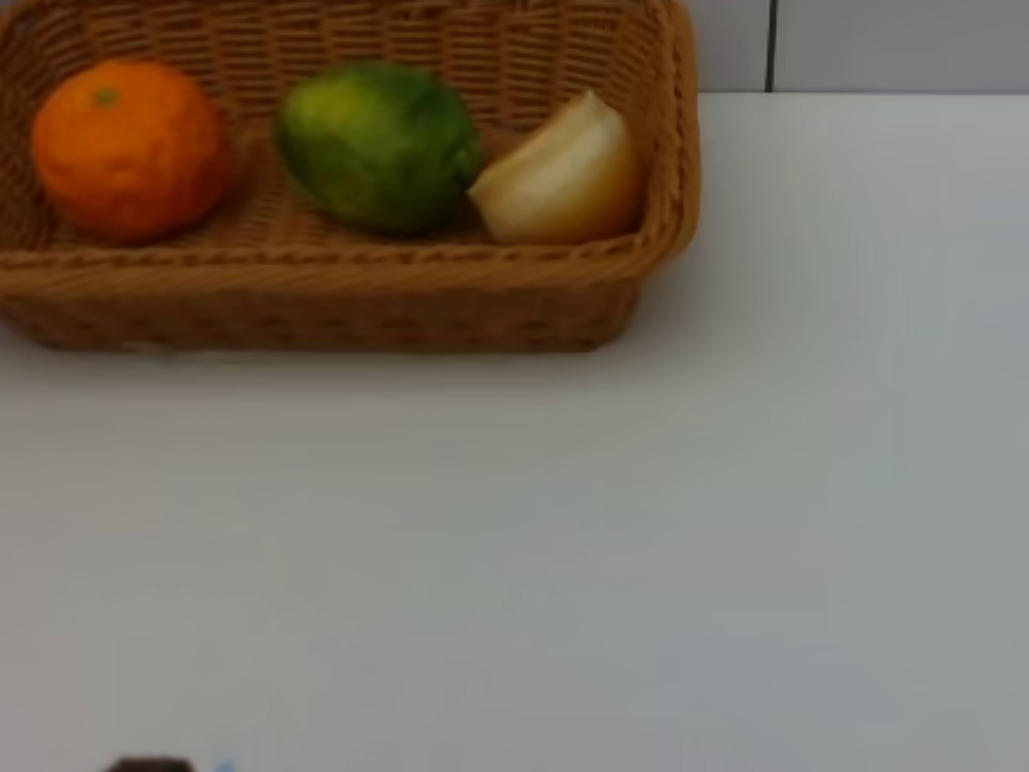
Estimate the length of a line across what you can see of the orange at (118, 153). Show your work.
Physical size ~ 7.1 cm
Opposite edges: (40, 180), (220, 120)
Size in the image = sqrt((220 - 40)**2 + (180 - 120)**2) = 190 px
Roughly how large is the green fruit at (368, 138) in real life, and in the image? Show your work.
Physical size ~ 7.5 cm
Opposite edges: (287, 98), (465, 187)
Size in the image = sqrt((465 - 287)**2 + (187 - 98)**2) = 199 px
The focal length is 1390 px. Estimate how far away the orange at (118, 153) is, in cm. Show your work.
Depth = focal length * physical size / size in the image = 1390 * 7.1 / 190 = 51.9 cm
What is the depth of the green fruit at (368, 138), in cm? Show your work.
Depth = focal length * physical size / size in the image = 1390 * 7.5 / 199 = 52.4 cm
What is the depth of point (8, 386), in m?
0.54
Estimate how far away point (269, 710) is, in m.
0.43
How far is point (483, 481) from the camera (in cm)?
50.3
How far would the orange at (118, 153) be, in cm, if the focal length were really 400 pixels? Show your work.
Depth = focal length * physical size / size in the image = 400 * 7.1 / 190 = 14.9 cm
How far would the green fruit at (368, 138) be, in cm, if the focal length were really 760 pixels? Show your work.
Depth = focal length * physical size / size in the image = 760 * 7.5 / 199 = 28.6 cm
